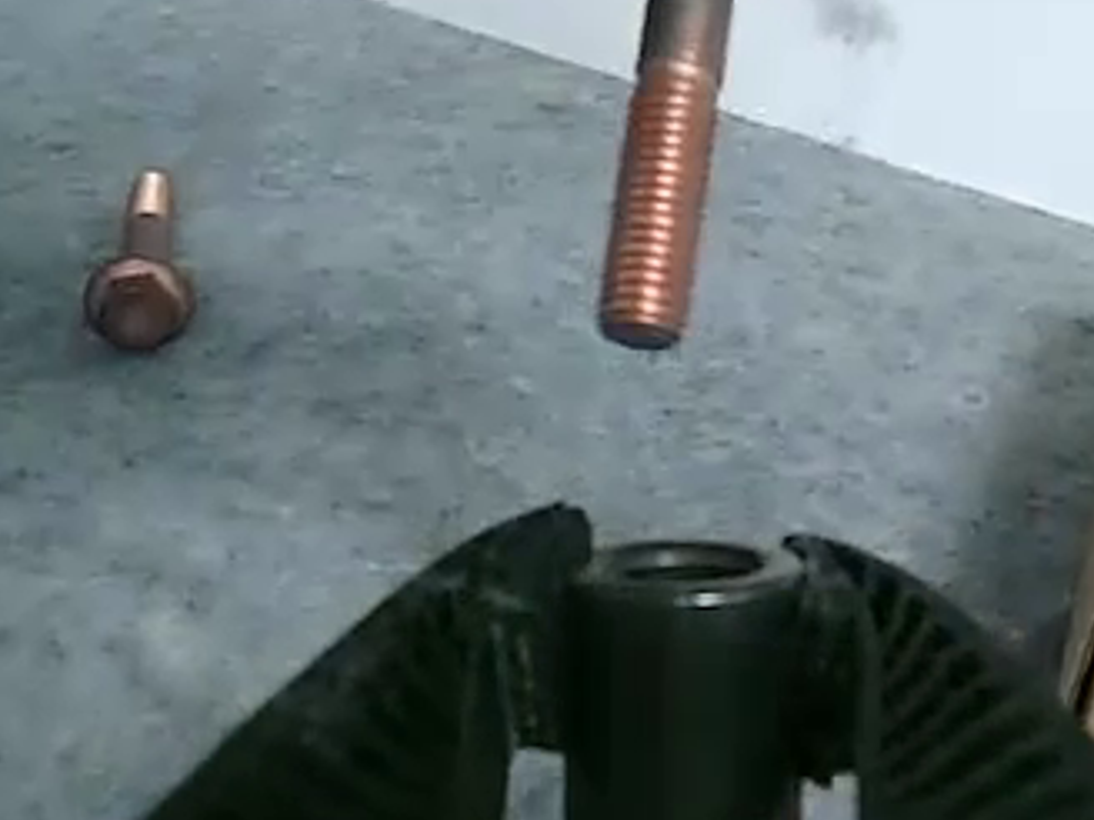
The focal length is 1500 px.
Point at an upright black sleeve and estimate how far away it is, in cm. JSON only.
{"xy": [675, 788], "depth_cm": 11.0}
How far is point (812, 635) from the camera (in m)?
0.113
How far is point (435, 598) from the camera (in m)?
0.108
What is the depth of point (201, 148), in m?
0.400
